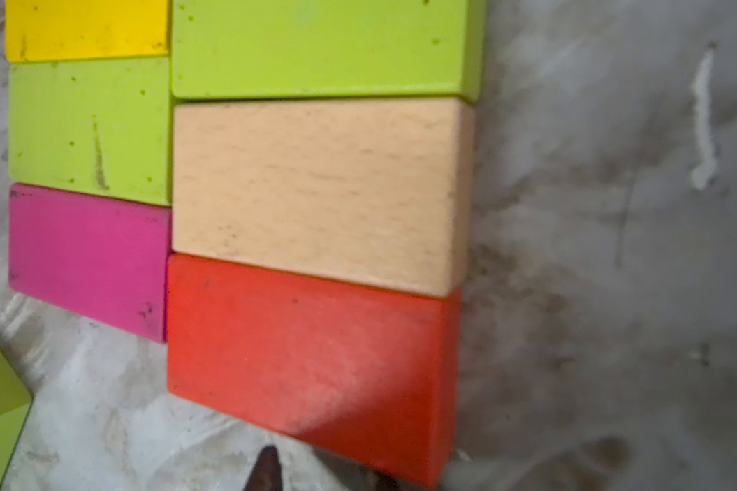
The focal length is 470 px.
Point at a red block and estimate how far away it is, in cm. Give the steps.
Location: (327, 361)
Opposite edges: (299, 439), (320, 279)
Size in pixels = sqrt((320 - 299)^2 + (439 - 279)^2) = 161 px
Physical size: about 2.8 cm
Depth = focal length * physical size / size in pixels = 470 * 2.8 / 161 = 8.2 cm
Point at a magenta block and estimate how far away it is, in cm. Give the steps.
Location: (90, 248)
Opposite edges: (80, 313), (98, 197)
Size in pixels = sqrt((98 - 80)^2 + (313 - 197)^2) = 117 px
Physical size: about 2.8 cm
Depth = focal length * physical size / size in pixels = 470 * 2.8 / 117 = 11.2 cm
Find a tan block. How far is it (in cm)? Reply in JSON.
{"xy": [327, 190], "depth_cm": 8.2}
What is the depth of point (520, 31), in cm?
7.9
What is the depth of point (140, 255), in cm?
10.5
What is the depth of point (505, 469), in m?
0.084
